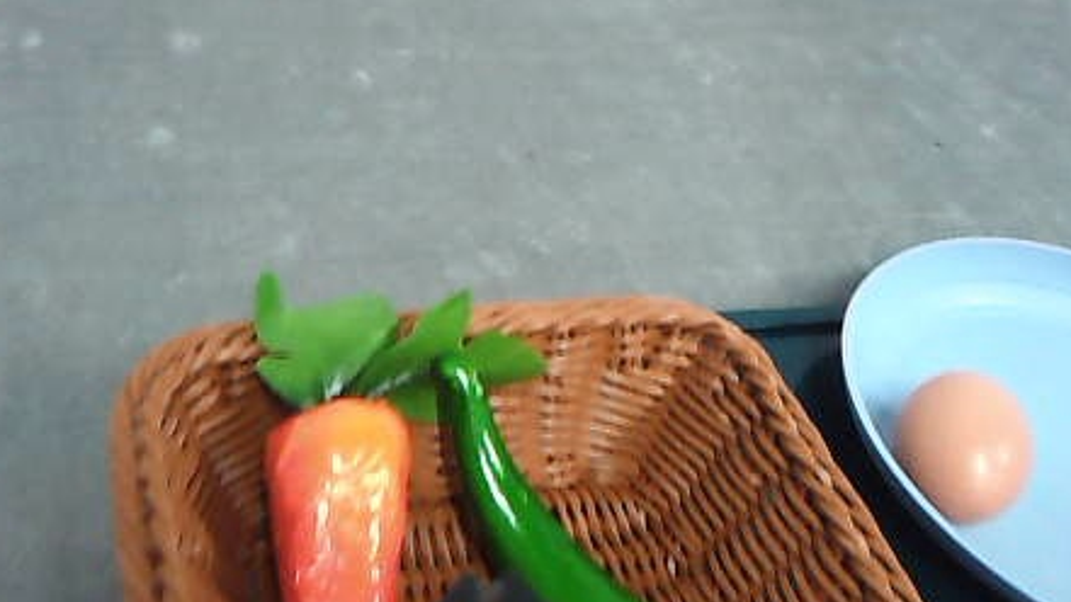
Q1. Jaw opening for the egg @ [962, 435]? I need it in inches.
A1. around 1.9 in

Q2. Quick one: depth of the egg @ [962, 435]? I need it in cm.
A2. around 37.9 cm

